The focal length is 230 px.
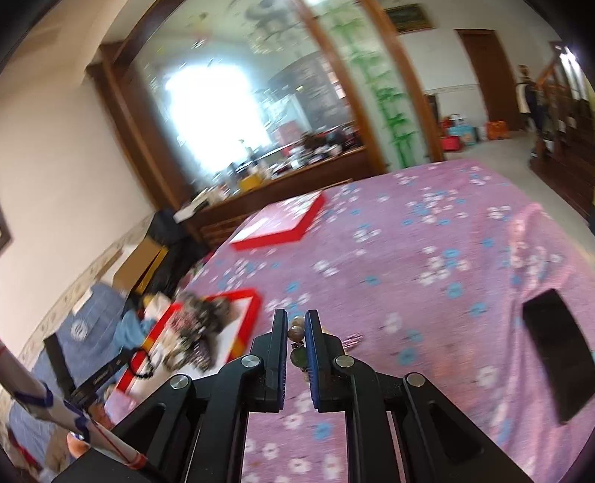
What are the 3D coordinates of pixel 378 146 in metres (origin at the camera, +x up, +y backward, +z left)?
(0.381, -0.826, -0.324)

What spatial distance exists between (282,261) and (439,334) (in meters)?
0.370

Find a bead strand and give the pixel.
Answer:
(297,346)

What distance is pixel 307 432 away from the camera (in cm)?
17.8

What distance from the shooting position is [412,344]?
221mm

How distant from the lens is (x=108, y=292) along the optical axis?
1.059 metres

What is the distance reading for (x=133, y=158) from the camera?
131.8 centimetres

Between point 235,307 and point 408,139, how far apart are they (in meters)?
0.949

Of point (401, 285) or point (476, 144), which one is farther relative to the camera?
point (476, 144)

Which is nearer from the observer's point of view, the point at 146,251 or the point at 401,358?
the point at 401,358

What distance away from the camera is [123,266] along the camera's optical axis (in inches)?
38.75

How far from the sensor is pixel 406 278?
1.020ft

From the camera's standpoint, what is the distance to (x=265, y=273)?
502 millimetres

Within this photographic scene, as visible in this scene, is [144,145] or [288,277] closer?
[288,277]

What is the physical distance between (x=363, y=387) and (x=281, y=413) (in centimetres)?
21.3

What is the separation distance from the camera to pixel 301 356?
0.339 ft

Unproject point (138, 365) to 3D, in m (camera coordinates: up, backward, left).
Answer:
(-0.258, -0.351, 0.340)

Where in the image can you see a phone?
(559, 354)

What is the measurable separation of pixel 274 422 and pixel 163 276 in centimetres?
116.5
